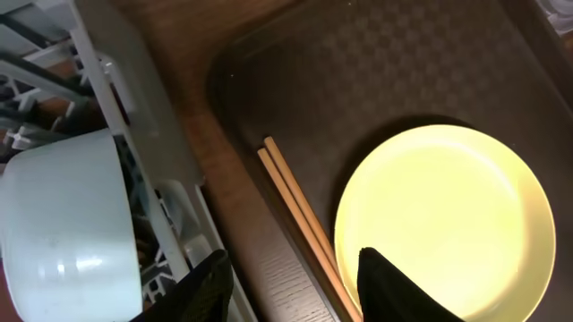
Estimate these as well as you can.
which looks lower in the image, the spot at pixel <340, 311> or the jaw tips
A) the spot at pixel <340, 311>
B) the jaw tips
A
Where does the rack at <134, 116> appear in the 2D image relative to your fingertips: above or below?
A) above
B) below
A
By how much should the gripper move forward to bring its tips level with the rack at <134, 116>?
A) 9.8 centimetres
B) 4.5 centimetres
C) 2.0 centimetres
A
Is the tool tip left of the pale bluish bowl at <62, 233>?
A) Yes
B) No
B
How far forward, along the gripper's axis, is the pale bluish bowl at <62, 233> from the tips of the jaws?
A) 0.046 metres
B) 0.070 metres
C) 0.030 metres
C
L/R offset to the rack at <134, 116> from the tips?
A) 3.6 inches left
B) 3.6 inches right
A
